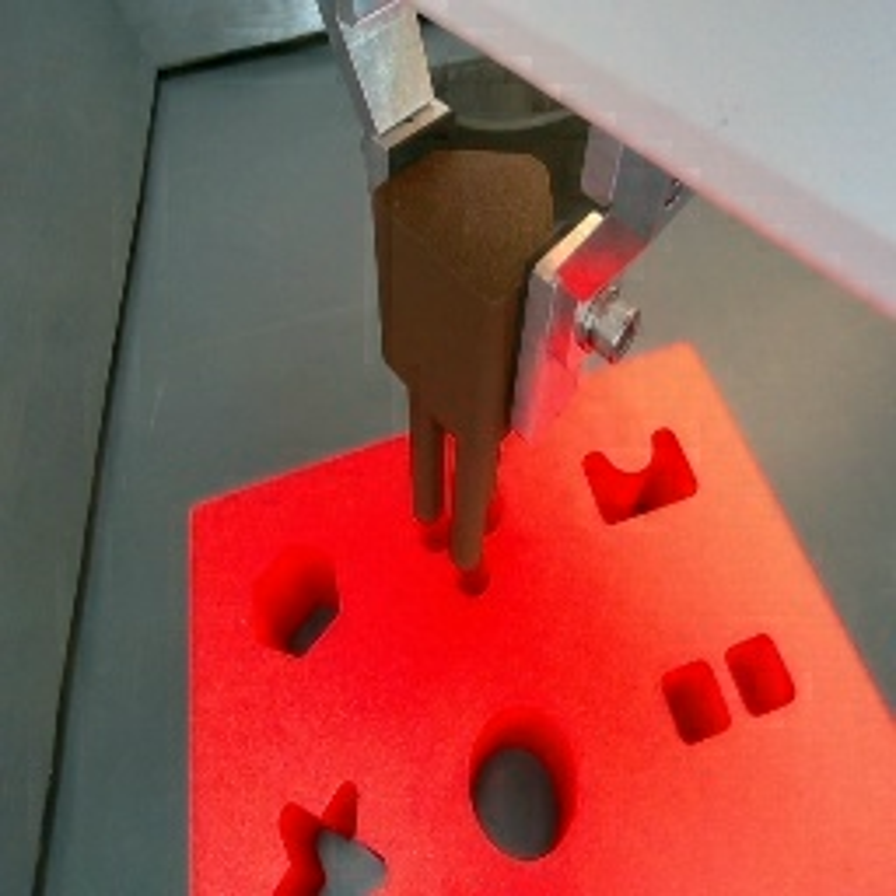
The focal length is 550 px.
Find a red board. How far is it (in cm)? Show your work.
Pixel: (701, 715)
Edges: (194, 621), (838, 621)
Apparent size = 838 - 194 = 644 px
Physical size: about 23.6 cm
Distance = focal length * physical size / apparent size = 550 * 23.6 / 644 = 20.2 cm
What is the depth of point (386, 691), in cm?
19.3
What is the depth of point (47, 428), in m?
0.282
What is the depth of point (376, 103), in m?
0.121
